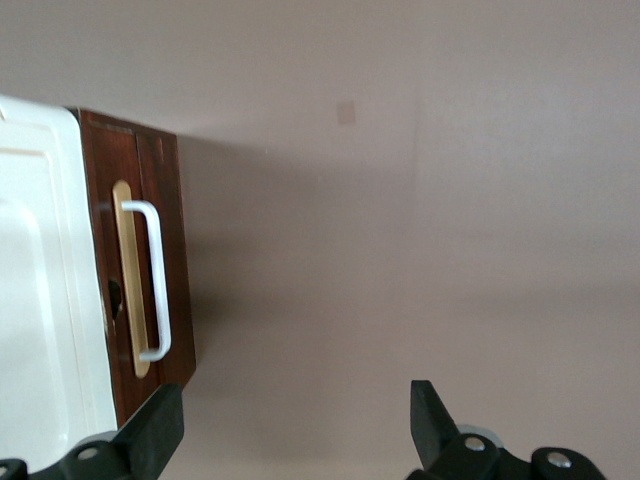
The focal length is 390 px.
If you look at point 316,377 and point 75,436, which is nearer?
point 75,436

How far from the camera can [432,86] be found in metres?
0.498

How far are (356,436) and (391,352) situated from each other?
0.491ft

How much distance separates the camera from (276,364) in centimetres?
57.8

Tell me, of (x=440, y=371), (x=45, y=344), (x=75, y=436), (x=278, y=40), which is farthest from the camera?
(x=440, y=371)

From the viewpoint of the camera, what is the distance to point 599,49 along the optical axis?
0.485 metres

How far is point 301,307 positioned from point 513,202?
1.072 ft

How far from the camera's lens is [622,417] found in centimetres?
58.2

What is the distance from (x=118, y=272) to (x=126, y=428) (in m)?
0.304

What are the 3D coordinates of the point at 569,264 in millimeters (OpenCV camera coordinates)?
(344, 27, 538)

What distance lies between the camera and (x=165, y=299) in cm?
44.5

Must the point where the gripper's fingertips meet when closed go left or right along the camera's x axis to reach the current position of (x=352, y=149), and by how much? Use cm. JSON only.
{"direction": "right", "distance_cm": 5.1}

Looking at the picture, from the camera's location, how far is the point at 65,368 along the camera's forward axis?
1.016ft

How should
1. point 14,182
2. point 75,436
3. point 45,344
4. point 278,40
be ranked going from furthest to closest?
point 278,40 → point 75,436 → point 45,344 → point 14,182

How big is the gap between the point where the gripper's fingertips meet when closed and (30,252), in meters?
0.232

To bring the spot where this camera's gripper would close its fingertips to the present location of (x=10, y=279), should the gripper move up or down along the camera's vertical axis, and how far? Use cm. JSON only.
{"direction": "up", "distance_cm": 2.9}

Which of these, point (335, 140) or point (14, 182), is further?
point (335, 140)

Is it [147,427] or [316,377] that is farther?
[316,377]

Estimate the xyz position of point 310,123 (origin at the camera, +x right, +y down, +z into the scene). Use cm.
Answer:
(-1.6, -16.0, 51.0)

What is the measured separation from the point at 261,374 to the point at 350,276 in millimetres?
202

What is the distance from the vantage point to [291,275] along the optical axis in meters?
0.551

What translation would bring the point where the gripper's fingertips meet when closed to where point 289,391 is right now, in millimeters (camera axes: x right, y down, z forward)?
(-38, 169, 423)

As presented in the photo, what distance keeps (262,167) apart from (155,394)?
0.420 metres

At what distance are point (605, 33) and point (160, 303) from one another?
2.069ft

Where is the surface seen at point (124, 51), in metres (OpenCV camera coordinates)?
(-0.257, -0.251, 0.499)

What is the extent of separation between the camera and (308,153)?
0.518 metres

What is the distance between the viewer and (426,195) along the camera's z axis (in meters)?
0.525
